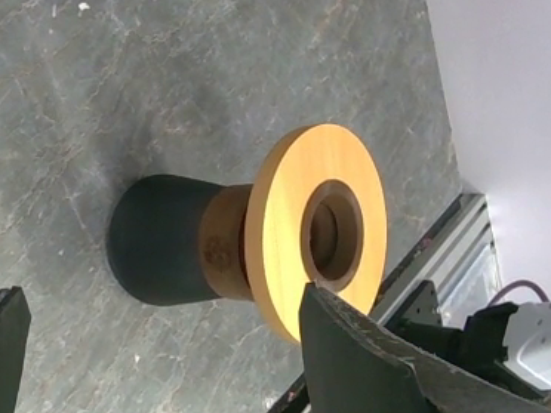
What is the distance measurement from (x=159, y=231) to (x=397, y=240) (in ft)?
1.31

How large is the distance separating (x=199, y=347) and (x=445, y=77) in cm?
55.0

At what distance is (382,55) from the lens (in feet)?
2.33

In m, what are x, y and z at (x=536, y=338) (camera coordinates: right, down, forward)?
(0.217, 0.112, 0.579)

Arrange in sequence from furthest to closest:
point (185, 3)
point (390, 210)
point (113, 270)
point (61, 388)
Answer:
point (390, 210), point (185, 3), point (113, 270), point (61, 388)

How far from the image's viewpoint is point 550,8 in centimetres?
77.8

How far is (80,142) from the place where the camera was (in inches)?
15.43

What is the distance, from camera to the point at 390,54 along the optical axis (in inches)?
28.55

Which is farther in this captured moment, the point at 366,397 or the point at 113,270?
the point at 113,270

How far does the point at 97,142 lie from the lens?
402 millimetres

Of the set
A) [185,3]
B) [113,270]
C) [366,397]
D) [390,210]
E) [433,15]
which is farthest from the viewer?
[433,15]

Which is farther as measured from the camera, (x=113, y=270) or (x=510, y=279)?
(x=510, y=279)

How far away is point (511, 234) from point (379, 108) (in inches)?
13.60

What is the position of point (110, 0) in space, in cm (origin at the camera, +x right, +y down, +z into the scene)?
(-10.9, -13.6, 41.2)

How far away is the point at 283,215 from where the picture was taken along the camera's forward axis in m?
0.32

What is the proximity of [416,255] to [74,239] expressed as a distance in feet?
1.61

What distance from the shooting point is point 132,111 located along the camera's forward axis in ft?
1.40

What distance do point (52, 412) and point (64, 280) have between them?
81mm

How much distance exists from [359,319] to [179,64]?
0.37 meters

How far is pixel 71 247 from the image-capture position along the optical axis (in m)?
0.39

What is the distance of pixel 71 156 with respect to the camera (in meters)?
0.39

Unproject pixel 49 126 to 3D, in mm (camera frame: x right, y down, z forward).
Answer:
(-137, -49, 373)

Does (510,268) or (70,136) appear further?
(510,268)
